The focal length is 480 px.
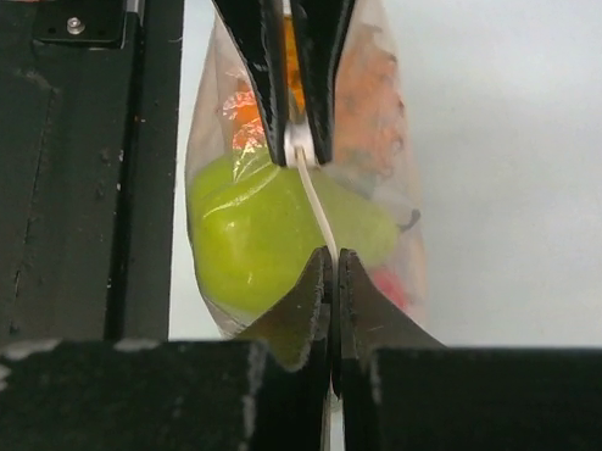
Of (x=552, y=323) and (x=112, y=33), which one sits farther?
(x=112, y=33)

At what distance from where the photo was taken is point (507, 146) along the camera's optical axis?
1.398 ft

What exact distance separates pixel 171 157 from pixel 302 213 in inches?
9.81

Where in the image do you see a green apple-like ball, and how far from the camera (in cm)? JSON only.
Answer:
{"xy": [250, 239], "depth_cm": 18.3}

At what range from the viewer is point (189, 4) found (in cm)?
45.6

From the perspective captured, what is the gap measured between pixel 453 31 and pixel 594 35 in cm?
16.3

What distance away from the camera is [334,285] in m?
0.114

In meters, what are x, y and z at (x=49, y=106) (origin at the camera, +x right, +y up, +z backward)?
(-0.205, 0.097, -0.400)

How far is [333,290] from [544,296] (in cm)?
33.1

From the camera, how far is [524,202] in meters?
0.407

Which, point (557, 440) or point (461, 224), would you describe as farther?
point (461, 224)

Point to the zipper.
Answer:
[315,202]

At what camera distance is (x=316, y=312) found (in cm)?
9.5

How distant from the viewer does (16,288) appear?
0.349m

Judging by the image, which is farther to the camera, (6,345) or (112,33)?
(112,33)

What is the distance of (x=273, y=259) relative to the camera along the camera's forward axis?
0.182 m

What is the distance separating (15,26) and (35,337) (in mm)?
272

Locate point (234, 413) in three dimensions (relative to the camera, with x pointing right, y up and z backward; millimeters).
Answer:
(-4, -12, -32)

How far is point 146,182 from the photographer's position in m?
0.393
